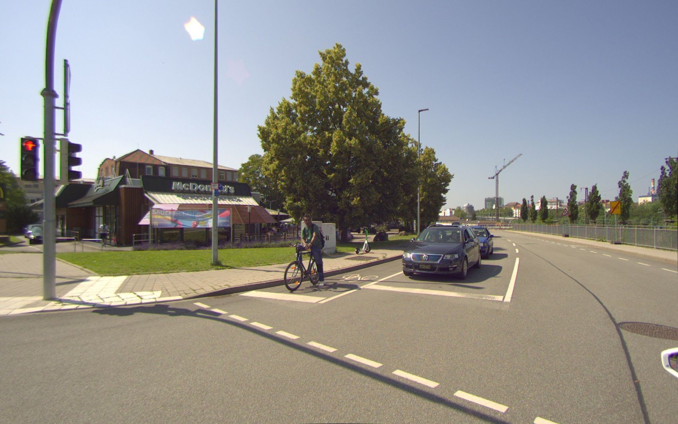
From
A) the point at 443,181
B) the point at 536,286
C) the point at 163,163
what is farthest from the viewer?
the point at 163,163

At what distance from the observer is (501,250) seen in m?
17.7

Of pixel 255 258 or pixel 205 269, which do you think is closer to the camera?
pixel 205 269

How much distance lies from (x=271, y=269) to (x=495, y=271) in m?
6.59

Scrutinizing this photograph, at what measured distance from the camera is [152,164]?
70.3 meters

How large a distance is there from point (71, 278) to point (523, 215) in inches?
2913

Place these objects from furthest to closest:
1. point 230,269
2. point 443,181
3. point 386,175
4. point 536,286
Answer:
1. point 443,181
2. point 386,175
3. point 230,269
4. point 536,286

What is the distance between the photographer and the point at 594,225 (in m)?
29.4

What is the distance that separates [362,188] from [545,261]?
32.3 ft

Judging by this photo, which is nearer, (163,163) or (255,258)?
(255,258)

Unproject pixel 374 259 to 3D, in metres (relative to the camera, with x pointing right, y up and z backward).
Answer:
(1.24, -1.67, -13.30)

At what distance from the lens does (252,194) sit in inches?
1366

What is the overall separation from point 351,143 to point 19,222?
187 ft

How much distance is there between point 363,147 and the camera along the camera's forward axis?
21202 mm

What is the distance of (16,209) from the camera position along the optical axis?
162 feet

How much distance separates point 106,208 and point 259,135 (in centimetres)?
1740

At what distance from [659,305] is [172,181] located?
29807 millimetres

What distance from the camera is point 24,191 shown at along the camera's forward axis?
6321 cm

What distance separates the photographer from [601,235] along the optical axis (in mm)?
28091

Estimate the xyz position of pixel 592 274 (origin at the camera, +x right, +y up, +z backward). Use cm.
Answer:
(715, -163, -992)

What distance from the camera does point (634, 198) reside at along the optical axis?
2380cm

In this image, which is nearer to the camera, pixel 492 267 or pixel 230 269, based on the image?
pixel 230 269

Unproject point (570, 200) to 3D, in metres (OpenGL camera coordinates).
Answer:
(27.39, 1.60, -41.64)
